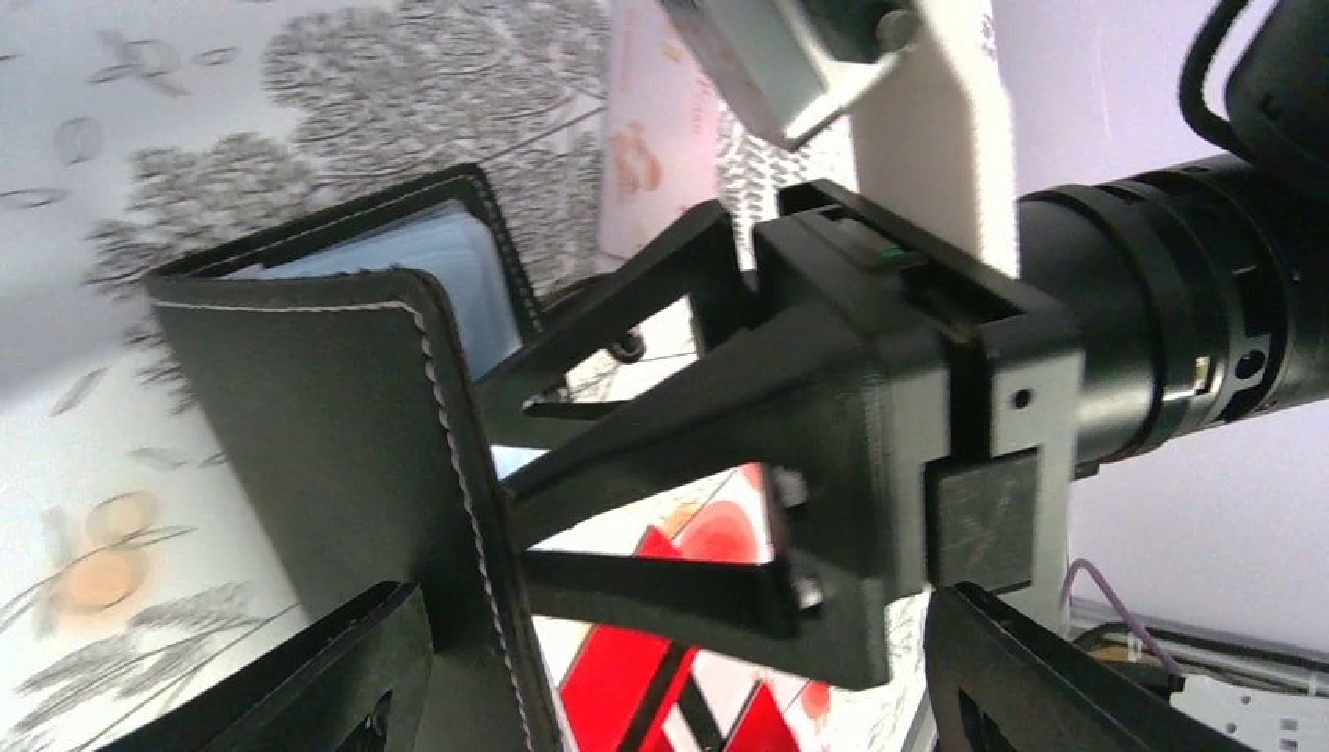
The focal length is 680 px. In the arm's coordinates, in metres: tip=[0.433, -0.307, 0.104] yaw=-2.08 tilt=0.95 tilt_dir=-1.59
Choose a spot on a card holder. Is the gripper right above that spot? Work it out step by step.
Card holder: pixel (320, 359)
Where the gripper would land: (535, 572)
Error right in the image ≈ -0.032 m
Error up in the image ≈ 0.037 m
Image right, in the arm's axes = (cos(yaw), sin(yaw)) = (cos(-2.08), sin(-2.08)) = (-0.487, -0.873)
Image up, in the arm's axes = (-sin(yaw), cos(yaw)) = (0.873, -0.487)
Move = error right × image right + error up × image up = -0.032 × (-0.487, -0.873) + 0.037 × (0.873, -0.487) = (0.048, 0.010) m
Goal = tip + move = (0.433, -0.307) + (0.048, 0.010) = (0.481, -0.297) m
Distance to move = √(0.048² + 0.010²) = 0.049 m
Lined up (within 0.02 m)? 0.049 ≥ 0.02, so no
